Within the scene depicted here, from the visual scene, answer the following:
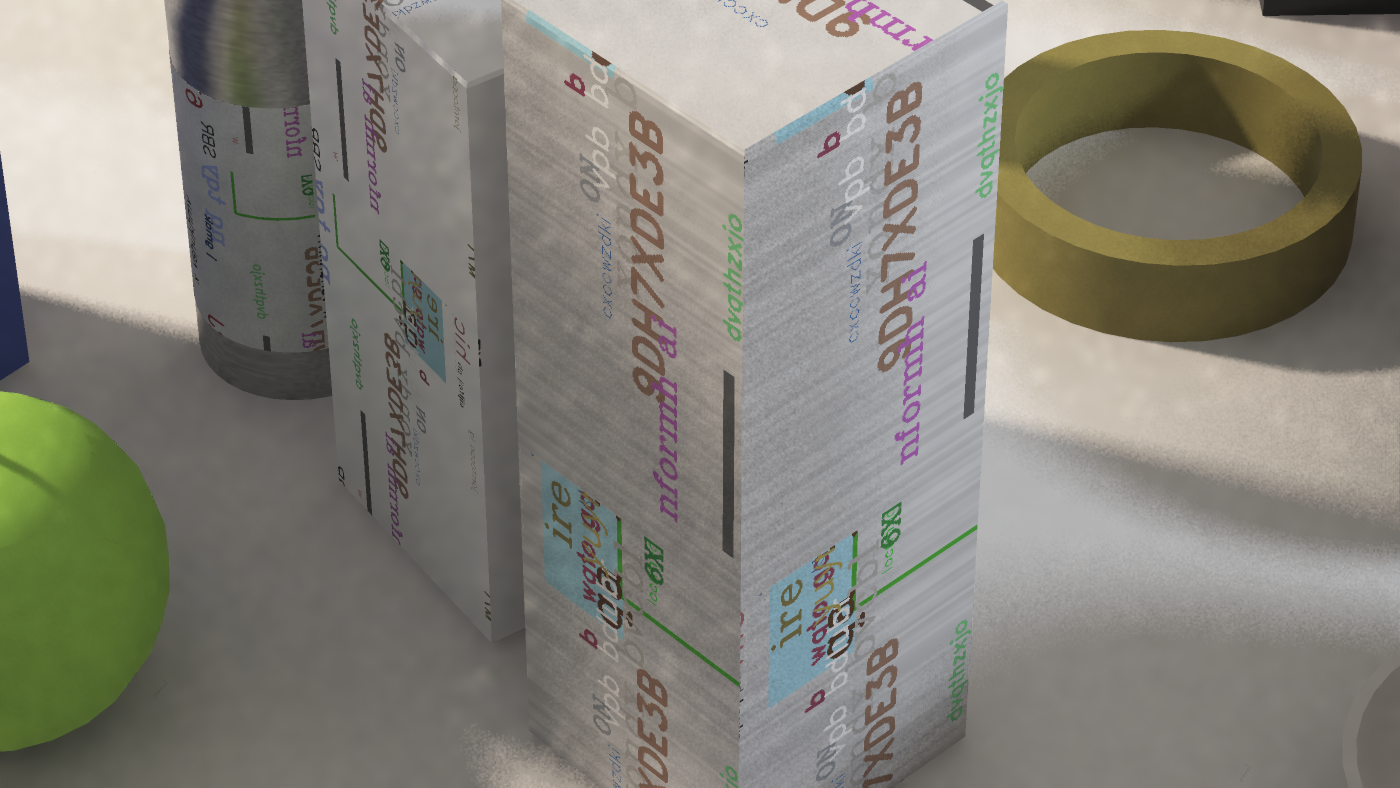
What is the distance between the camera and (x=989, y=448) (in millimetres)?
991

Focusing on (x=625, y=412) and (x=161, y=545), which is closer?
(x=625, y=412)

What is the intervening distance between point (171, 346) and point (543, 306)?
0.694 ft

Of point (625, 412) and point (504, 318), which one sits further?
point (504, 318)

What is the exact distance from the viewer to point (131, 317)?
1027 millimetres

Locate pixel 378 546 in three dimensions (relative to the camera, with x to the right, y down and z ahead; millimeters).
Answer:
(-74, 35, 965)

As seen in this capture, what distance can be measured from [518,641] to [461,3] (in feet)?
0.521

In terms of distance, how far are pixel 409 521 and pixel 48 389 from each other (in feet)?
0.357

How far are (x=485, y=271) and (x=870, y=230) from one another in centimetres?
10.9

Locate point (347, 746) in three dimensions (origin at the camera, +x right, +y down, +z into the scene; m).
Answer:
(-0.077, 0.077, 0.917)

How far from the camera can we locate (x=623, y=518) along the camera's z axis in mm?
846

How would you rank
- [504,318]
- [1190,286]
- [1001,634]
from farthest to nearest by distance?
[1190,286], [1001,634], [504,318]

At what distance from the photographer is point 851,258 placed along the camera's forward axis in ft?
2.606

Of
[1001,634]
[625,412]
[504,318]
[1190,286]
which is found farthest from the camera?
[1190,286]

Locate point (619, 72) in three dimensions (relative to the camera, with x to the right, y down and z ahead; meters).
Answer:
(-0.015, -0.059, 0.772)

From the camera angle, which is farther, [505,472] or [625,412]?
[505,472]

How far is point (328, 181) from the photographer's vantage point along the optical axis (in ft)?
3.008

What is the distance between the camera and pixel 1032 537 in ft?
3.174

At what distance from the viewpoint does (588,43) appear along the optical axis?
778mm

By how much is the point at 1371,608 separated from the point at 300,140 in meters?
0.265

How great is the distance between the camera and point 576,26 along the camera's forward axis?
782 mm

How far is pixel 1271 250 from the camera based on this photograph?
1.008m
